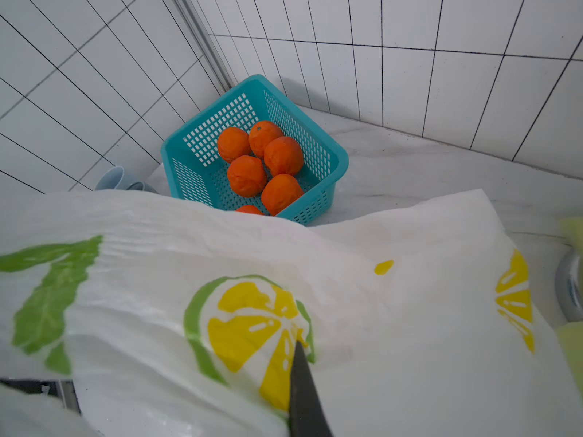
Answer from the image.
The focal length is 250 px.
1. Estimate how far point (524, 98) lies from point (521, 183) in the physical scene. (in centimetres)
Close to 10.3 centimetres.
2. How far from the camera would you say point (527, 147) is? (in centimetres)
Looks like 34.4 centimetres.
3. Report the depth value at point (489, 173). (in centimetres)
Close to 36.2 centimetres.
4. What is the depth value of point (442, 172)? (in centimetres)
Close to 38.8 centimetres.
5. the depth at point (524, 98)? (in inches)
Its depth is about 12.1 inches.
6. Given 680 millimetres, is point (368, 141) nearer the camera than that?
yes
